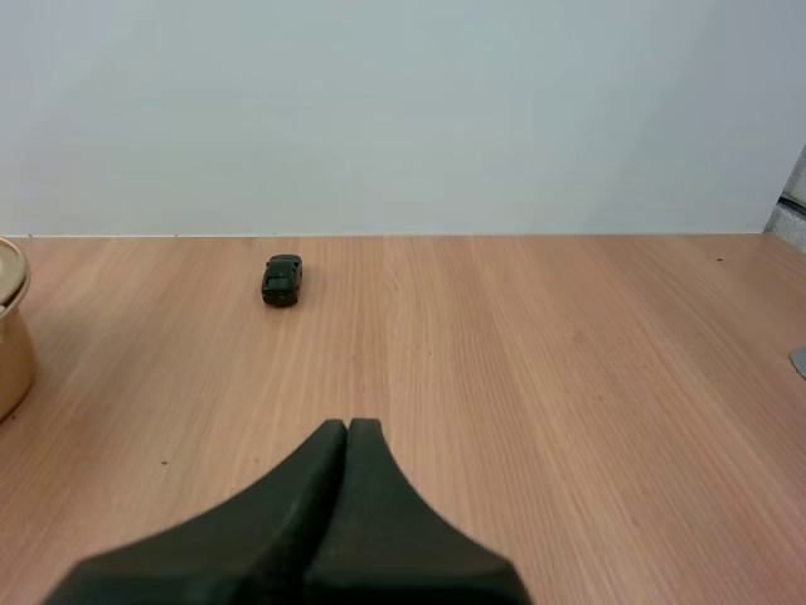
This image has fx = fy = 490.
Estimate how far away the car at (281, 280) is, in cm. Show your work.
Physical span ≈ 2.9 cm
Endpoints: (262, 278), (299, 282)
Span in pixels = √((299 - 262)² + (282 - 278)²) = 37 px
Distance from the camera = focal length · physical span / span in pixels = 490 · 2.9 / 37 = 38.4 cm
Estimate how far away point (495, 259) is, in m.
0.458
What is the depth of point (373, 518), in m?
0.069
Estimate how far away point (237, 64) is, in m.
0.391
